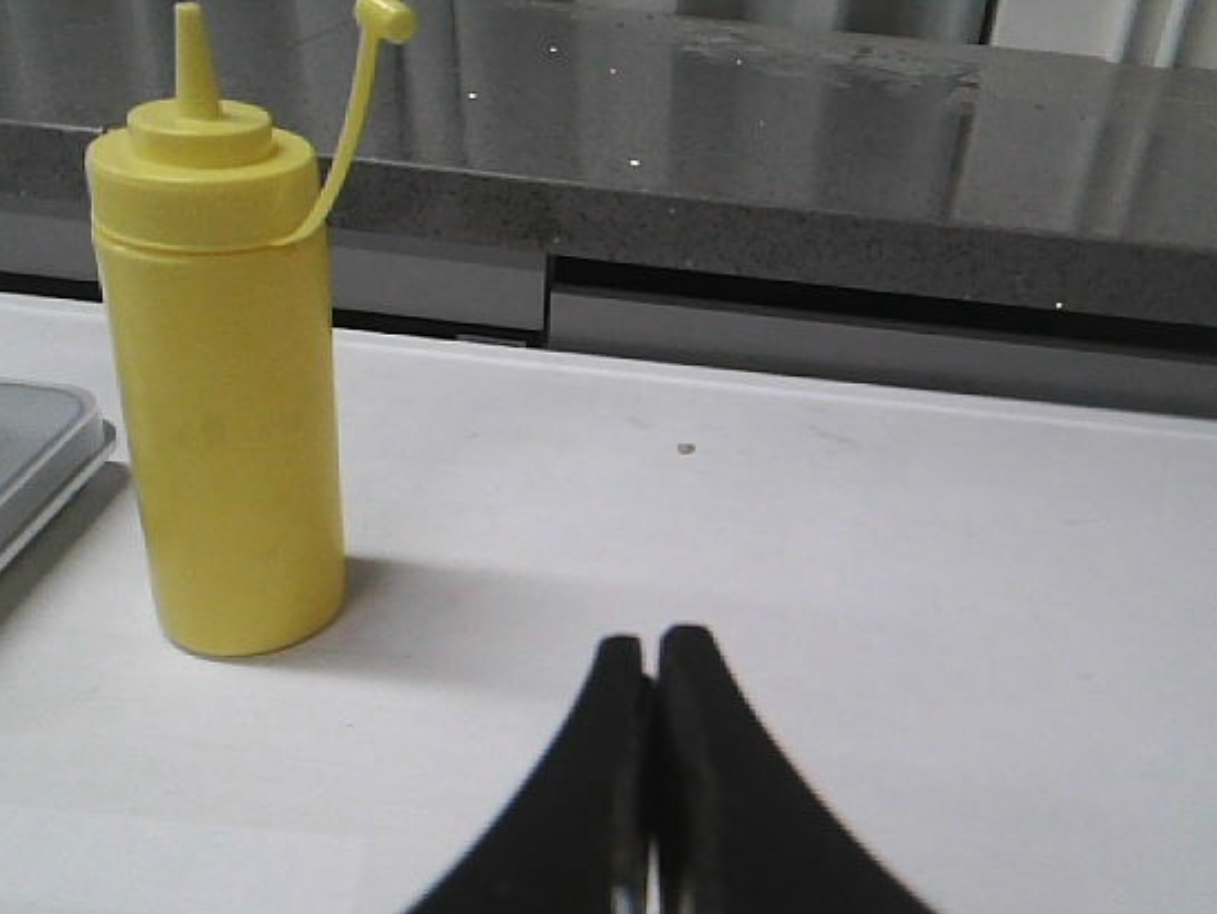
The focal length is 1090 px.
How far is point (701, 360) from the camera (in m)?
0.60
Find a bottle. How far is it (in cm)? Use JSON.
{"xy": [217, 386], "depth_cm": 32.3}
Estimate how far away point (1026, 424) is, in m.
0.56
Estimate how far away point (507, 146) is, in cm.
59.9
